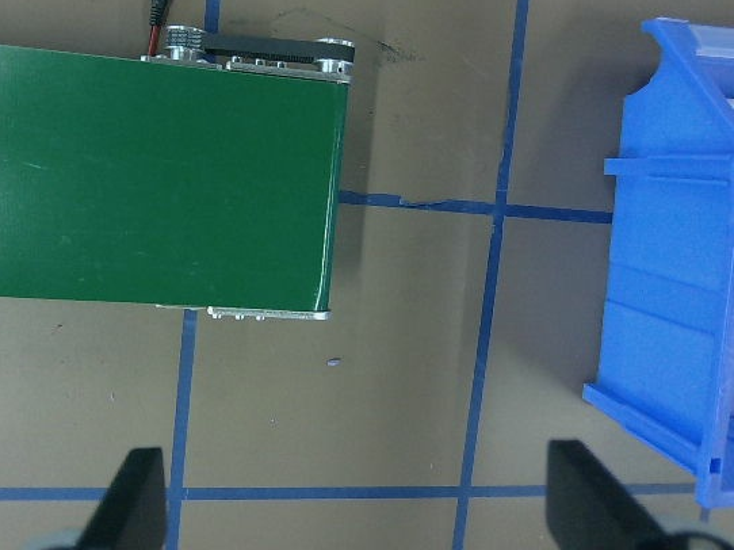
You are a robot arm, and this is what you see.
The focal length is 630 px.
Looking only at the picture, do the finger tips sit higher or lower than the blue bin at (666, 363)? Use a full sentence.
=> The finger tips are lower in the picture.
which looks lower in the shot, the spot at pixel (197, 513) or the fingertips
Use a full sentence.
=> The spot at pixel (197, 513) is lower in the shot.
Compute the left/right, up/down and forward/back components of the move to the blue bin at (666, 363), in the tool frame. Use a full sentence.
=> It's 250 millimetres to the right, 69 millimetres down and 286 millimetres forward in the gripper's frame.
